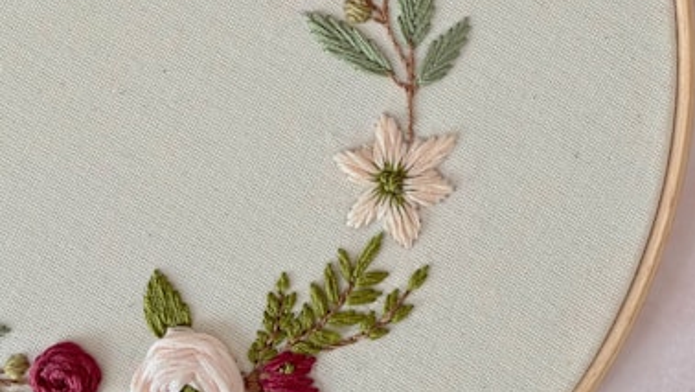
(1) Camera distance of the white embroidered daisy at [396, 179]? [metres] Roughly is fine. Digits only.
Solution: 0.36
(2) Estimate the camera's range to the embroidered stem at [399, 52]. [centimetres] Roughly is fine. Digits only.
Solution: 37
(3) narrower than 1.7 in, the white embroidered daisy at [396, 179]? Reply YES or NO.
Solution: YES.
